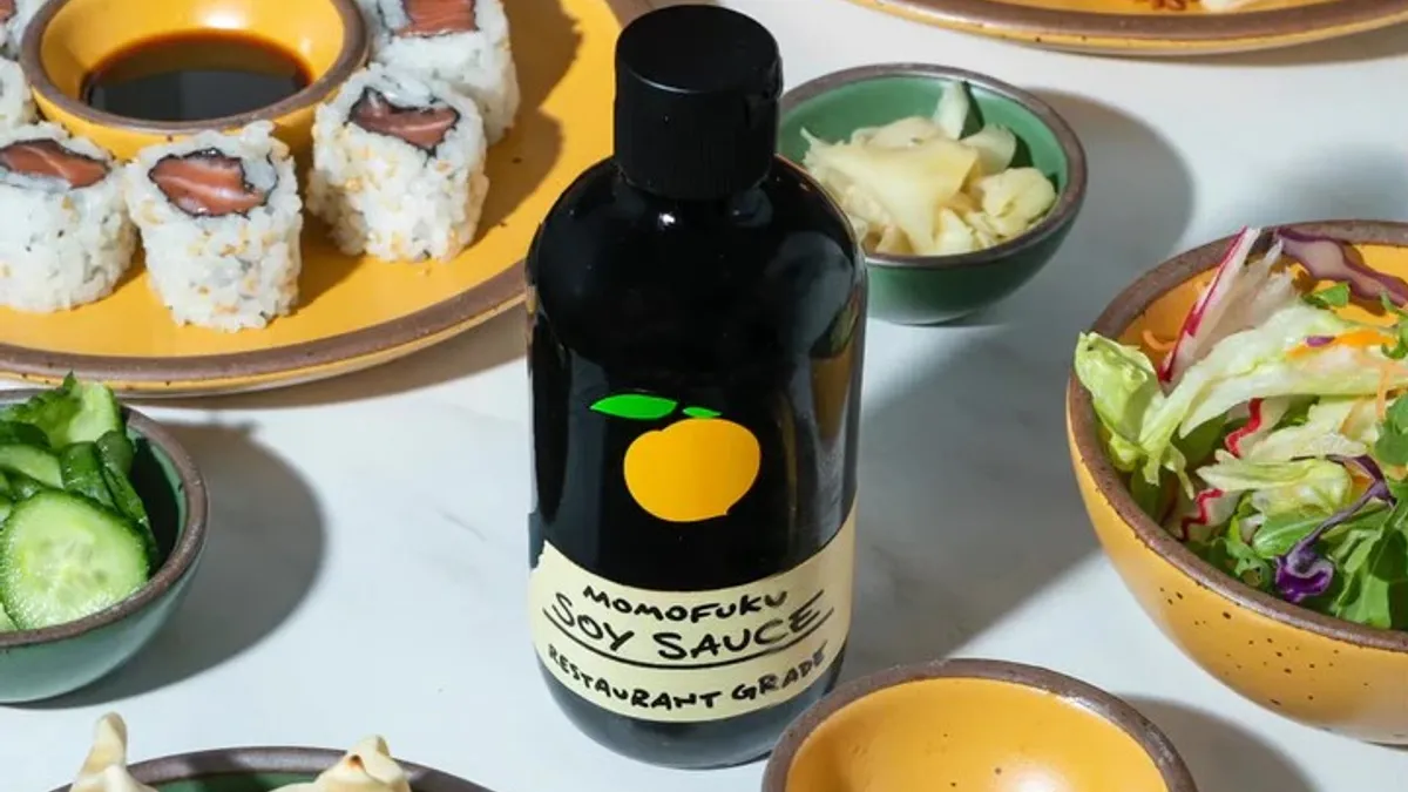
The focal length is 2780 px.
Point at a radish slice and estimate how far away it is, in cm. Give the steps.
Pixel: (1209, 308)
Opposite edges: (1166, 383), (1253, 229)
Span in pixels = √((1253 − 1166)² + (383 − 229)²) = 177 px
True span ≈ 3.5 cm
Distance = focal length × true span ÷ span in pixels = 2780 × 3.5 ÷ 177 = 55.0 cm
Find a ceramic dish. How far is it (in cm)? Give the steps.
Pixel: (974, 736)
Opposite edges: (784, 736), (1173, 749)
Span in pixels = √((1173 − 784)² + (749 − 736)²) = 389 px
True span ≈ 6.8 cm
Distance = focal length × true span ÷ span in pixels = 2780 × 6.8 ÷ 389 = 48.6 cm
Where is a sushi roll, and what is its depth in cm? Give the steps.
Pixel: (220, 225)
Opposite edges: (200, 133), (242, 329)
Span in pixels = √((242 − 200)² + (329 − 133)²) = 200 px
True span ≈ 4.3 cm
Distance = focal length × true span ÷ span in pixels = 2780 × 4.3 ÷ 200 = 59.8 cm
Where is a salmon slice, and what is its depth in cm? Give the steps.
Pixel: (205, 183)
Opposite edges: (149, 170), (266, 197)
Span in pixels = √((266 − 149)² + (197 − 170)²) = 120 px
True span ≈ 2.6 cm
Distance = focal length × true span ÷ span in pixels = 2780 × 2.6 ÷ 120 = 60.2 cm
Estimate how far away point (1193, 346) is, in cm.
54.4
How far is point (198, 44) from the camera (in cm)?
67.0
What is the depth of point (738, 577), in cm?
47.8
